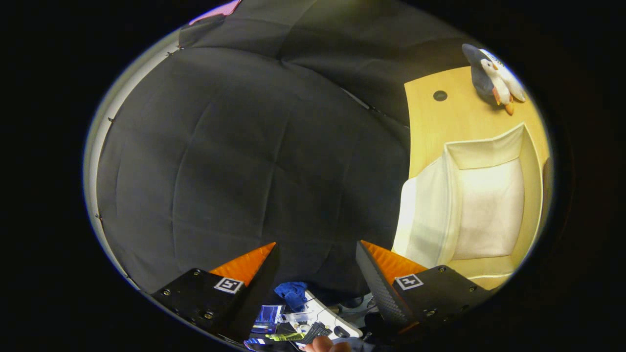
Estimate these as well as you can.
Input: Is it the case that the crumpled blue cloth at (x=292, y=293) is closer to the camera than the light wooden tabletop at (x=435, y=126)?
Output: Nope
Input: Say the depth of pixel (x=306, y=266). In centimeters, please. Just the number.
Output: 68.6
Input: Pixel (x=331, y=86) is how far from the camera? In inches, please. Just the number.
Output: 26.3
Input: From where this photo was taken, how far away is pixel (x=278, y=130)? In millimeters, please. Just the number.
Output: 606
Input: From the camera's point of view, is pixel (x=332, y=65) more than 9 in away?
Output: Yep
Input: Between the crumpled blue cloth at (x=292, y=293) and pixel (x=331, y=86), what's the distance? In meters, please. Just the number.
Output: 1.257
